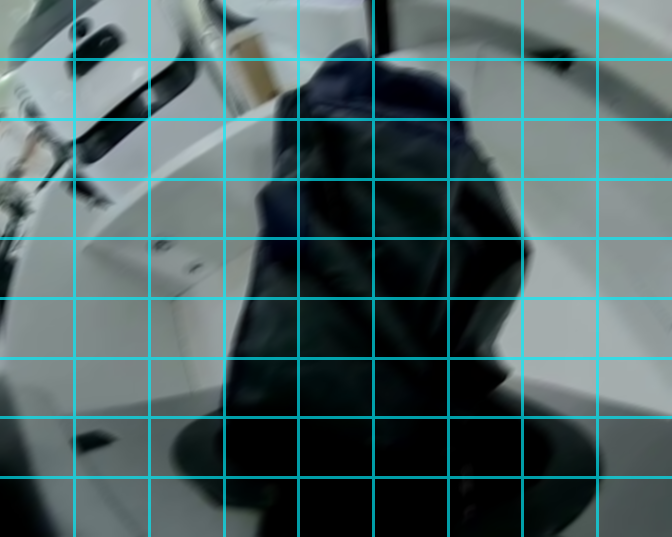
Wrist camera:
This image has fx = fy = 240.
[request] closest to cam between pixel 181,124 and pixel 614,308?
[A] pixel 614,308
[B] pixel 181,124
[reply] [A] pixel 614,308
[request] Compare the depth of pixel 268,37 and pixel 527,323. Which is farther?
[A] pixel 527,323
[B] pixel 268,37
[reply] [B] pixel 268,37
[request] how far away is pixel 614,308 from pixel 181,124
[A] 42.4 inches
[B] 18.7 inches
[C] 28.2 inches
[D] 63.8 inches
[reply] [A] 42.4 inches
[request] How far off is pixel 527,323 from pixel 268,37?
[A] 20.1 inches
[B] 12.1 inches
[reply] [A] 20.1 inches
